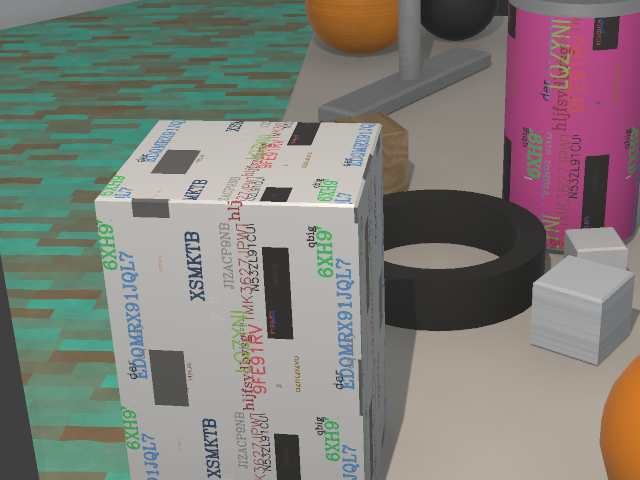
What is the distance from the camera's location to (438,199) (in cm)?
56.6

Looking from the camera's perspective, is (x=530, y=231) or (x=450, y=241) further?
(x=450, y=241)

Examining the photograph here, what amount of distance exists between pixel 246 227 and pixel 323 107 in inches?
16.27

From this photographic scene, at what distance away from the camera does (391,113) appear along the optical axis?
75.4 cm

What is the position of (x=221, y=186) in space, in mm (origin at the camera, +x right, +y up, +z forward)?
(-29, 16, 339)

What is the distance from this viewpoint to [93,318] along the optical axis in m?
1.988

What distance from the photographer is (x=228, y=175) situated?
0.346 meters

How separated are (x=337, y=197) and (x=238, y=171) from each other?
37mm

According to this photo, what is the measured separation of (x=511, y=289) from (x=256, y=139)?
17.1 cm

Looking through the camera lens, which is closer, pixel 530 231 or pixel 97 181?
pixel 530 231

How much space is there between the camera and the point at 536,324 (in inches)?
18.79

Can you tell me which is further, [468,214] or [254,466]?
[468,214]

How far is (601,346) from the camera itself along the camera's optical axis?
0.464 meters

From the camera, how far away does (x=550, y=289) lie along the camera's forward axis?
1.531 feet

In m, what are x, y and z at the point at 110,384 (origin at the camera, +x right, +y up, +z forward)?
(-0.324, -0.224, 1.794)

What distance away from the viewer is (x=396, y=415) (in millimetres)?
441

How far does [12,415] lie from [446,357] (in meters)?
0.777
